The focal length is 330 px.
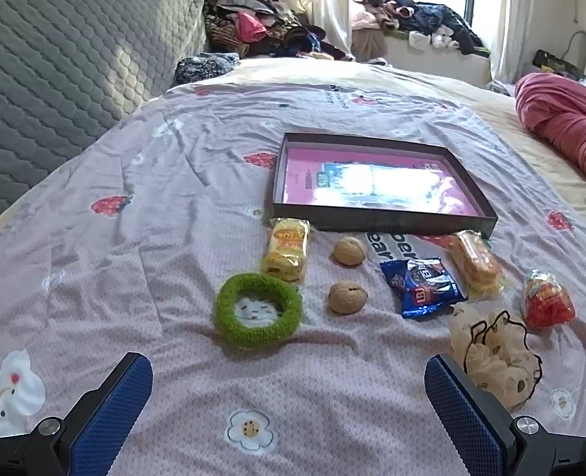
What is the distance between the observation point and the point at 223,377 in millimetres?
229

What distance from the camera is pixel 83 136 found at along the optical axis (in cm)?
65.8

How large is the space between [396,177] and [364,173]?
53 millimetres

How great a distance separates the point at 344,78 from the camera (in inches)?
46.79

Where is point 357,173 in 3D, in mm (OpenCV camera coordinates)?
(104, -105, 512)

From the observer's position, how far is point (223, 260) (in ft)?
1.108

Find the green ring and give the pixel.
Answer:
(257, 310)

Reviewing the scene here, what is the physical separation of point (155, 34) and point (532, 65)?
3264mm

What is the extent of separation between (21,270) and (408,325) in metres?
0.433

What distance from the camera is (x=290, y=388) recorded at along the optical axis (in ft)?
0.728

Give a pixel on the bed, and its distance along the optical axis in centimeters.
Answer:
(96, 301), 28.0 centimeters

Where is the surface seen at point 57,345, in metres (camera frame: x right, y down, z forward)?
(-0.219, 0.095, 0.233)

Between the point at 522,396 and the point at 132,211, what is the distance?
1.554 feet

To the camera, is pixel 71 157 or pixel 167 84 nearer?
pixel 71 157

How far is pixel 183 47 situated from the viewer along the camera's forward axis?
118.9 centimetres

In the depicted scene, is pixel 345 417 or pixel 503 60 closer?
pixel 345 417

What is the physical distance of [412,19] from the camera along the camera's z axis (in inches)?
92.12

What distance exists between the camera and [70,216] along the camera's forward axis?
1.261 ft

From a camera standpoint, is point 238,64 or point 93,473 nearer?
point 93,473
